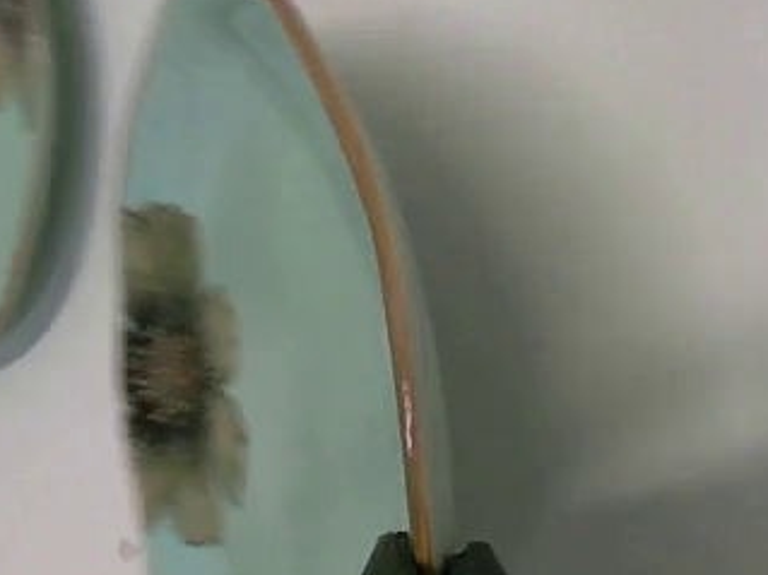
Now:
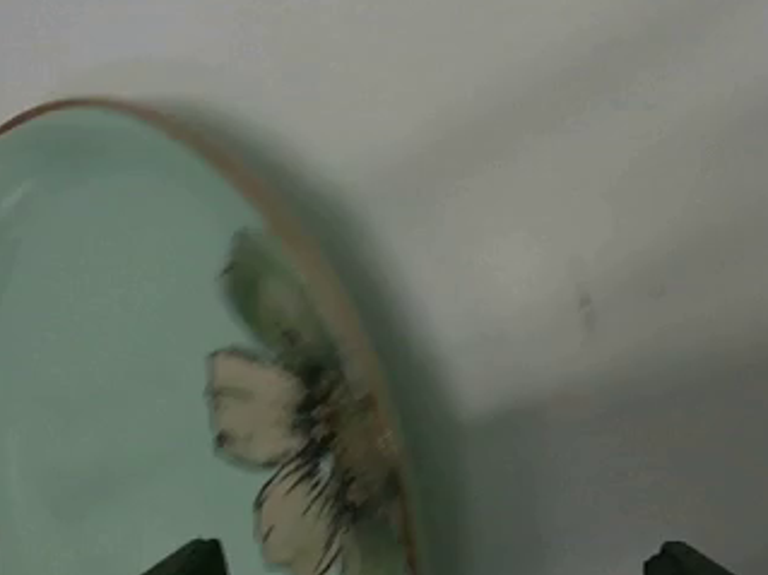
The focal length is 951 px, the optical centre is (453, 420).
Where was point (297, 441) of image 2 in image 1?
out of view
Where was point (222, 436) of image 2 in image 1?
out of view
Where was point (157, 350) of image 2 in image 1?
out of view
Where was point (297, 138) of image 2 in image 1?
out of view
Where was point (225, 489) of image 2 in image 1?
out of view
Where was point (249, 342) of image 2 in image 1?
out of view
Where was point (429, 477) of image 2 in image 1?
out of view
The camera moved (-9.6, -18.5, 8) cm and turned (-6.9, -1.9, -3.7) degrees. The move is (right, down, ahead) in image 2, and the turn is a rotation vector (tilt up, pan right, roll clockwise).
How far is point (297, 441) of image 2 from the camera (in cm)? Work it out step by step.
Same point in image 1: out of view, so can't triangulate
Estimated depth: about 20.6 cm
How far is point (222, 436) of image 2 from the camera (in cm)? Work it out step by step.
Same point in image 1: out of view, so can't triangulate
Estimated depth: about 22.4 cm
